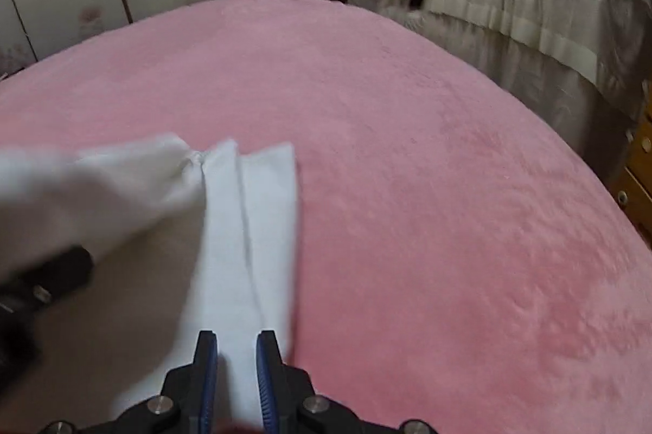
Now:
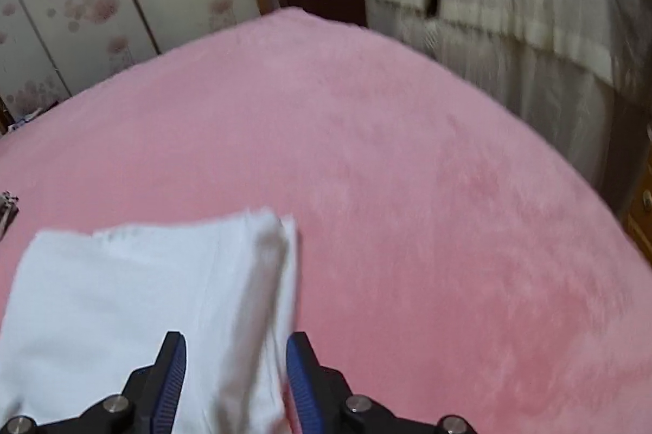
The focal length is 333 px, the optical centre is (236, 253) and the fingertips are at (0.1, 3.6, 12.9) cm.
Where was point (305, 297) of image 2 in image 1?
[311, 229]
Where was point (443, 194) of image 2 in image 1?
[448, 144]
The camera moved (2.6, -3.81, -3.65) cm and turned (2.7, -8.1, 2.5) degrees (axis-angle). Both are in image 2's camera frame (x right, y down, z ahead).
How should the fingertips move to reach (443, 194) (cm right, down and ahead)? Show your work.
In image 1: (448, 144)
Lens distortion: too large to triangulate
Estimated depth ≈ 23.3 cm
Right of the camera ≈ 17.1 cm
Down from the camera ≈ -4.8 cm
Offset = (right, down, depth) − fingertips = (17.1, -4.8, 23.3) − (0.1, 3.6, 12.9) = (17.0, -8.4, 10.4) cm
Between the fingers? no
